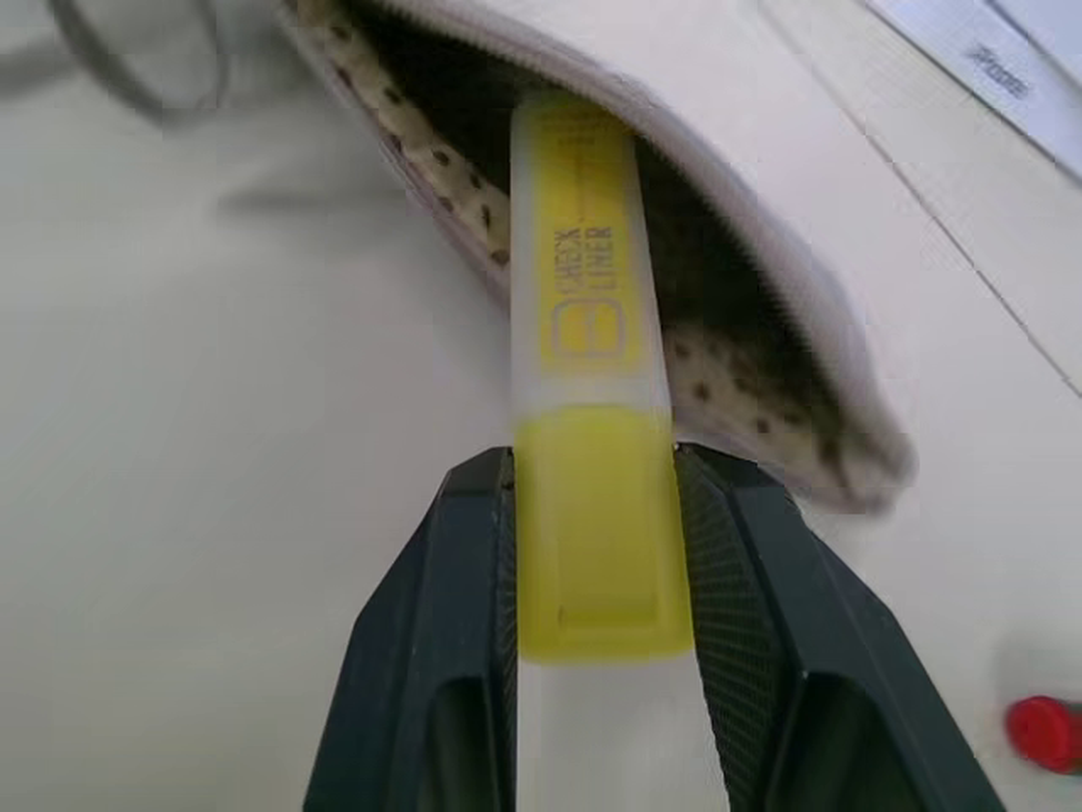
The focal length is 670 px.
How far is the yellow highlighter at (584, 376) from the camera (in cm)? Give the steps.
Actual size ≈ 2.3 cm
Endpoints: (512, 379), (664, 373)
Size in pixels = √((664 − 512)² + (379 − 373)²) = 152 px
Depth = focal length × actual size ÷ size in pixels = 670 × 2.3 ÷ 152 = 10.1 cm
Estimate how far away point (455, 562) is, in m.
0.068
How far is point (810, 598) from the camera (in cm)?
6.3
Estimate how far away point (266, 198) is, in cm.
15.6
